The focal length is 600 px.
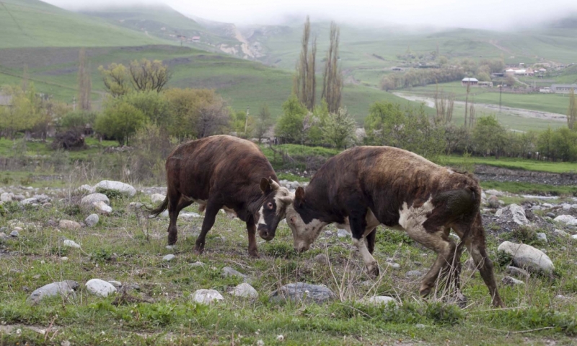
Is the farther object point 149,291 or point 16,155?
point 16,155

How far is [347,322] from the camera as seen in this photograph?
272 inches

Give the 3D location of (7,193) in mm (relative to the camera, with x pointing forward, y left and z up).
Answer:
(21656, 10197, -733)

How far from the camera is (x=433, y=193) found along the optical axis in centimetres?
866

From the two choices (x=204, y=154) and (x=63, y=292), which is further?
(x=204, y=154)

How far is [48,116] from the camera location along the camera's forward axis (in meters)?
77.1

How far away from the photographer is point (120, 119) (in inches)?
2584

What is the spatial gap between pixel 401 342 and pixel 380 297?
1534 millimetres

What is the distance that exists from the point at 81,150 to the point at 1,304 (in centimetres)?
6034

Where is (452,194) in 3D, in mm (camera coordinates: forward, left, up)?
(8477, -2331, -307)

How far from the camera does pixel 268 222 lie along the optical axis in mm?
11195

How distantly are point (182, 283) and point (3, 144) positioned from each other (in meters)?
62.7

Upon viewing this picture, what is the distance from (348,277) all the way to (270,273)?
1.77 metres

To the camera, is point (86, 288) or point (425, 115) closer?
point (86, 288)

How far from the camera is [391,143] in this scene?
139ft

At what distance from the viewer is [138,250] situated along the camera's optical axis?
37.8ft

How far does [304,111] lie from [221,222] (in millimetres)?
57380

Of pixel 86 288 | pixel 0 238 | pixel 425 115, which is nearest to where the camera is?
pixel 86 288

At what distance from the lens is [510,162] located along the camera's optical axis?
206 feet

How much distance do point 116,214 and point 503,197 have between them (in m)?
29.4

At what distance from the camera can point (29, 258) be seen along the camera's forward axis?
34.6 feet

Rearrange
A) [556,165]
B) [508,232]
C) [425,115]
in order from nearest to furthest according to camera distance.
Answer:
1. [508,232]
2. [425,115]
3. [556,165]

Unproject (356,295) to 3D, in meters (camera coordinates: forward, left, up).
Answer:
(8.58, -0.98, -1.75)
